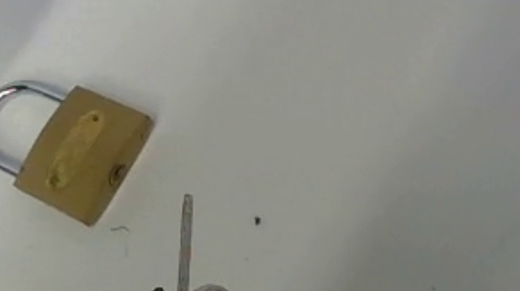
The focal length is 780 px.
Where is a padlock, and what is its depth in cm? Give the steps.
Location: (90, 140)
Opposite edges: (27, 193), (83, 87)
Span in the image = √((83 - 27)² + (193 - 87)²) = 120 px
Real span ≈ 6.6 cm
Distance from the camera = focal length · real span / span in the image = 780 · 6.6 / 120 = 42.9 cm
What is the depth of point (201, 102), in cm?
42.0
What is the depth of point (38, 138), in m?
0.42
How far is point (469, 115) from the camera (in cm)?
38.0
